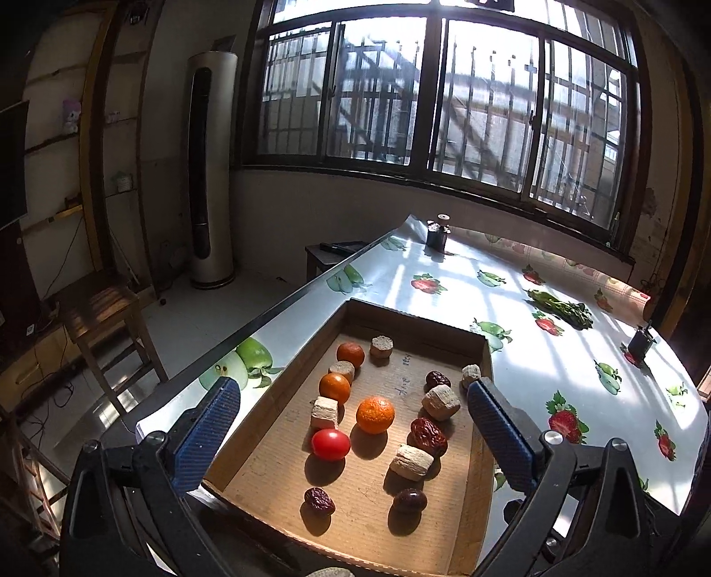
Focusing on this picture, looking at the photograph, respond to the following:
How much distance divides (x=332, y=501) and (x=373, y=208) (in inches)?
57.41

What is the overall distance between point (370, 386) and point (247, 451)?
14.7 cm

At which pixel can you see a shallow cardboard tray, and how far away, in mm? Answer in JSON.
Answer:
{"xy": [413, 321], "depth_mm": 359}

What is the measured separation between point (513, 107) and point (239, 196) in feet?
6.249

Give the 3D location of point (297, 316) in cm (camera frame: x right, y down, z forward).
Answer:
(-7.6, 2.4, 36.5)

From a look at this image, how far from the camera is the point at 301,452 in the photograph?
21.2cm

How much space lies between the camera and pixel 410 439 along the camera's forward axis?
9.16 inches

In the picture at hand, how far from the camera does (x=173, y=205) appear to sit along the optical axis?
1.494 meters

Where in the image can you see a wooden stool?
(102,311)

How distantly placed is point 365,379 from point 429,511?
16.3 cm

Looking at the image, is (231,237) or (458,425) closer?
(458,425)

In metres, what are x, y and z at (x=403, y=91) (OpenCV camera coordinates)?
(0.281, -1.194, 1.221)

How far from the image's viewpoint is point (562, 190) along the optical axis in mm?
1071

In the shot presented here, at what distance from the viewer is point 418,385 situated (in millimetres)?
296

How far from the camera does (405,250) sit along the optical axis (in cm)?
68.5

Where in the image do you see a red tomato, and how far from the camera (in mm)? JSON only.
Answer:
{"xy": [329, 444], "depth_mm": 199}

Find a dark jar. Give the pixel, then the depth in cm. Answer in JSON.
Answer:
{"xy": [437, 233], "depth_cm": 70.7}

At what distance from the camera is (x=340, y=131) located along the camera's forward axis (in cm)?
149.4

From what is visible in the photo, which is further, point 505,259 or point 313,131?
point 313,131

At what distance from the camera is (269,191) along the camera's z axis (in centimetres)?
168.1

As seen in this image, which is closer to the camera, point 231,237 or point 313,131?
point 313,131
